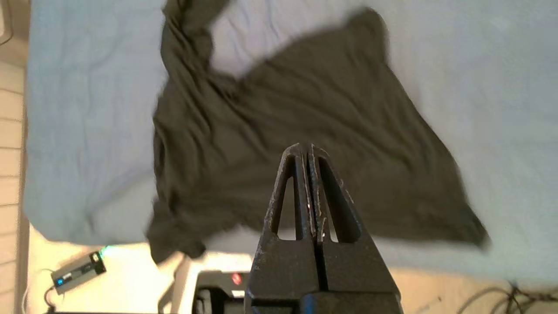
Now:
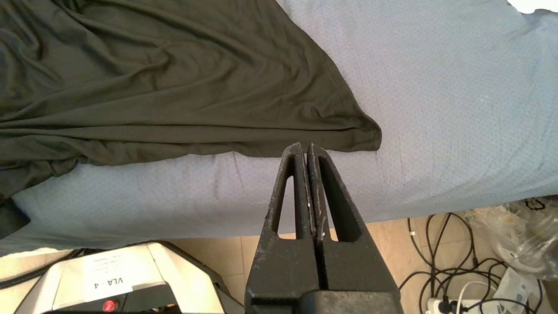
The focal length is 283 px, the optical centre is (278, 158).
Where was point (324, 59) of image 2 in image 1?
[446, 161]
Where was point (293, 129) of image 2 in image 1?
[407, 223]
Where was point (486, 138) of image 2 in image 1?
out of view
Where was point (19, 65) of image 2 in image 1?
[199, 148]
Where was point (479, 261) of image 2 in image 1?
out of view
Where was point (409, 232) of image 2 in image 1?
hidden
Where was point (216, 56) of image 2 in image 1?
[346, 147]
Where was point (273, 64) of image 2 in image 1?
[396, 161]
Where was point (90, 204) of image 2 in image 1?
[247, 250]
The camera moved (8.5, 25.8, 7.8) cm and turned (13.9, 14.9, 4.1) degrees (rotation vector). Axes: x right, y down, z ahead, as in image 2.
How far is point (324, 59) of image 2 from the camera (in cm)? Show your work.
Match in image 1: (446, 161)
Lens distortion: small
With the camera's turn undone = (446, 161) rotated by (-13.9, -14.9, -4.1) degrees = (363, 219)
Parallax in y = 219 − 59 = 160 px
Pixels from centre = 219 − 158 = 61 px
Depth = (focal length × move down − pixels from centre × move ahead) / parallax = (283 × 25.8 − 61 × 7.8) / 160 = (7301.4 − 475.8) / 160 = 6825.6 / 160 = 42.7 cm
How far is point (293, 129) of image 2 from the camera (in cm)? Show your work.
Match in image 1: (407, 223)
Lens distortion: small
With the camera's turn undone = (407, 223) rotated by (-13.9, -14.9, -4.1) degrees = (339, 285)
Parallax in y = 285 − 129 = 156 px
Pixels from centre = 285 − 158 = 127 px
Depth = (focal length × move down − pixels from centre × move ahead) / parallax = (283 × 25.8 − 127 × 7.8) / 156 = (7301.4 − 990.6) / 156 = 6310.8 / 156 = 40.5 cm
